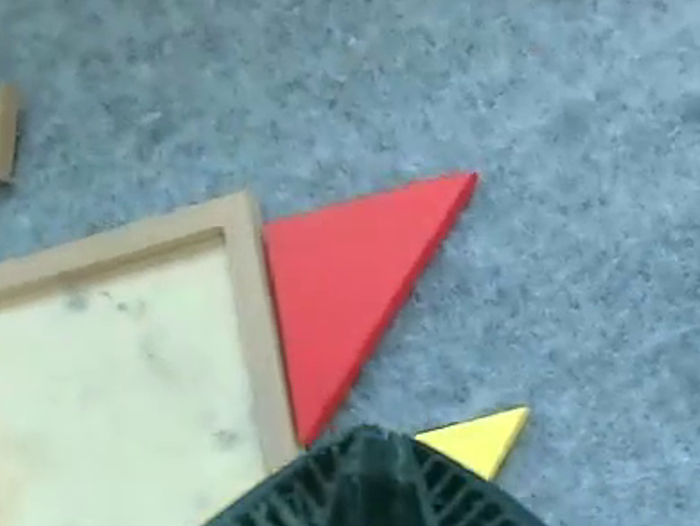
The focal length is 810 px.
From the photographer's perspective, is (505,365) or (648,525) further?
(505,365)

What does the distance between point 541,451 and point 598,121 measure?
0.095 m

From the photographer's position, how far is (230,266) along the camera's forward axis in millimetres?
255

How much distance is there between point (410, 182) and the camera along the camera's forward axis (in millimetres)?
246

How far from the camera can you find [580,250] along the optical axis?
0.223 meters

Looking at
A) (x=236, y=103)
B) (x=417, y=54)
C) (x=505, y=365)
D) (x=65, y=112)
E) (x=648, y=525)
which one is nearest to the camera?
(x=648, y=525)

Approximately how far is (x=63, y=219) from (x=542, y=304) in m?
0.167

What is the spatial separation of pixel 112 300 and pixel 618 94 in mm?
171

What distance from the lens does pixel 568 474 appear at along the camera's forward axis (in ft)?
0.699

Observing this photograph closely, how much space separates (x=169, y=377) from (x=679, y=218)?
0.161 m

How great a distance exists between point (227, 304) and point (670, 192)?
13.6 centimetres

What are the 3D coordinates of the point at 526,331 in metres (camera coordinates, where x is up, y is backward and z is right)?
(-0.019, -0.224, 0.050)

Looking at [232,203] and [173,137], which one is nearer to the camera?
[232,203]

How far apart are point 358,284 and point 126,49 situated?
125 millimetres

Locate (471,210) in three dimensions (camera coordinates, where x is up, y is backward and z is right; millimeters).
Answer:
(15, -237, 36)

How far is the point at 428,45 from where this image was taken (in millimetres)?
253

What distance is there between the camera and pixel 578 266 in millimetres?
222

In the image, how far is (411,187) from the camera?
240 mm

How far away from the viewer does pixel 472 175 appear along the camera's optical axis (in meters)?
0.235

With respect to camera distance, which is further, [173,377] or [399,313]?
[173,377]

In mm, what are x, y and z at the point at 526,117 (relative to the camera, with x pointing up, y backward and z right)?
(43, -237, 52)

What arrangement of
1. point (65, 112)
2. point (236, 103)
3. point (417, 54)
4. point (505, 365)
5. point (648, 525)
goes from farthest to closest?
1. point (65, 112)
2. point (236, 103)
3. point (417, 54)
4. point (505, 365)
5. point (648, 525)

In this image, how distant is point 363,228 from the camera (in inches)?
9.56
